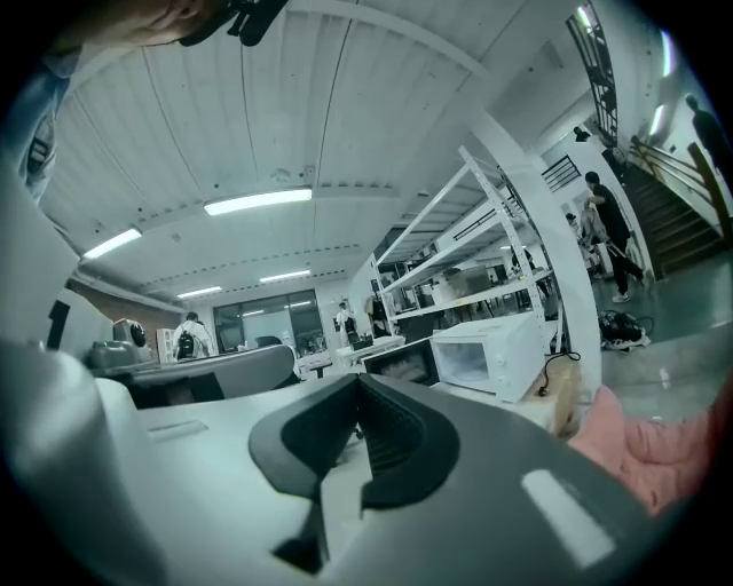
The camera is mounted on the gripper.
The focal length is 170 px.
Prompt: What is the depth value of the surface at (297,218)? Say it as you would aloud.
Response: Two hundred fifty-four centimetres

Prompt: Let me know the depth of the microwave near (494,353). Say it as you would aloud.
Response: Forty-eight centimetres

